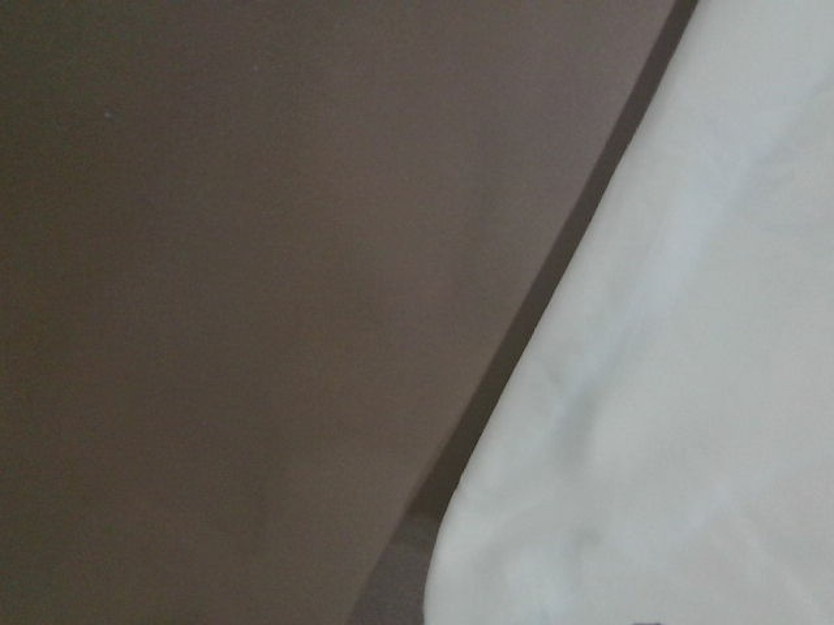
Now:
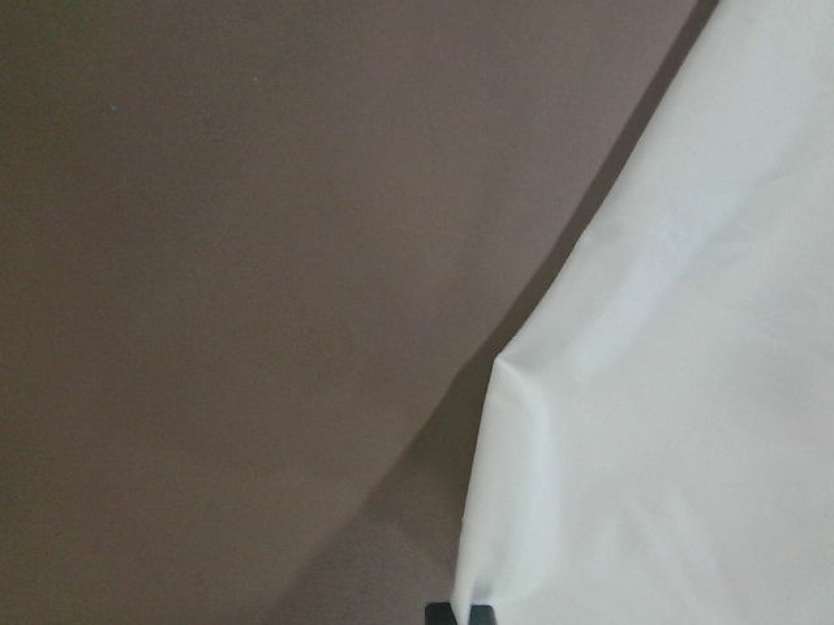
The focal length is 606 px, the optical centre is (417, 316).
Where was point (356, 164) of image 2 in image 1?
[366, 149]
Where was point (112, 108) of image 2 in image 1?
[111, 114]
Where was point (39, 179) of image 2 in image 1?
[44, 194]
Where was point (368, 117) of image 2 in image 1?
[374, 99]
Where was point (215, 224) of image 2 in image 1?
[228, 224]
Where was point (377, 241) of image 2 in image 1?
[395, 226]
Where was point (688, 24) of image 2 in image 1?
out of view
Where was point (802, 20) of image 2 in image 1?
out of view
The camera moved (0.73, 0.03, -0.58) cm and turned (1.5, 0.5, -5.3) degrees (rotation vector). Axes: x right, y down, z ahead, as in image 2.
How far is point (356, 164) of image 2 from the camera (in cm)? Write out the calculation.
In image 1: (366, 149)
Lens distortion: small
With the camera's turn undone = (366, 149) rotated by (-1.5, -0.5, 5.3) degrees = (376, 162)
Shift in x = 376 − 356 = 20 px
Pixels from centre = 376 − 417 = -41 px
Depth = (focal length × move right − pixels from centre × move ahead) ÷ shift = (606 × 0.73 − (-41) × (-0.58)) ÷ 20 = (442.38 − 23.78) ÷ 20 = 418.6 ÷ 20 = 20.9 cm
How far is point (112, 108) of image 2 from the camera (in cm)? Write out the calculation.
In image 1: (111, 114)
Lens distortion: small
With the camera's turn undone = (111, 114) rotated by (-1.5, -0.5, 5.3) degrees = (126, 103)
Shift in x = 126 − 112 = 14 px
Pixels from centre = 126 − 417 = -291 px
Depth = (focal length × move right − pixels from centre × move ahead) ÷ shift = (606 × 0.73 − (-291) × (-0.58)) ÷ 14 = (442.38 − 168.78) ÷ 14 = 273.6 ÷ 14 = 19.5 cm
